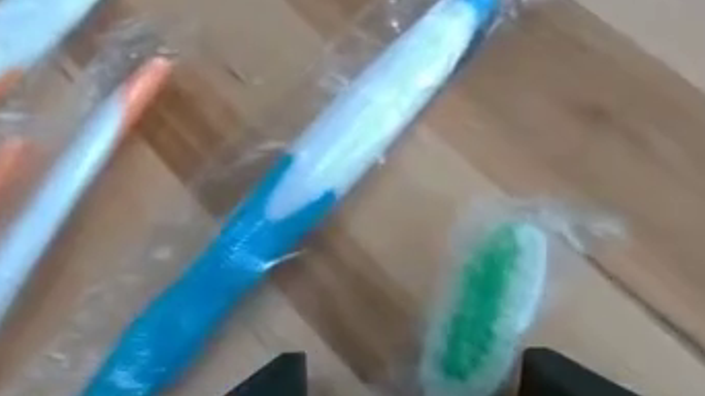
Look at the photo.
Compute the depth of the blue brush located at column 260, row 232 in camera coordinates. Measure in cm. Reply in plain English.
The camera is separated from the blue brush located at column 260, row 232 by 12.1 centimetres.
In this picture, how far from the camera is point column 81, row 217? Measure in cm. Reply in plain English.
Looking through the camera, point column 81, row 217 is about 13.4 centimetres away.
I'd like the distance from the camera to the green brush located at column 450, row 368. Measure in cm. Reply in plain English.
From where the picture was taken, the green brush located at column 450, row 368 is about 10.4 centimetres away.
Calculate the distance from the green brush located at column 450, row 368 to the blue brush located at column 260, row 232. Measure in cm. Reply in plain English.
The direct distance between the green brush located at column 450, row 368 and the blue brush located at column 260, row 232 works out to 4.2 centimetres.
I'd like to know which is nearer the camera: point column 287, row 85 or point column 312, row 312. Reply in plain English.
Checking point column 287, row 85 against point column 312, row 312, the one with less depth is point column 312, row 312.
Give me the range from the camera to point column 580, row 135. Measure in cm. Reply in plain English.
Measured from the camera, point column 580, row 135 is 13.0 centimetres away.
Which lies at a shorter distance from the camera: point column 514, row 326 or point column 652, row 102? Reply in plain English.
Of point column 514, row 326 and point column 652, row 102, the one in front from the camera's view is point column 514, row 326.
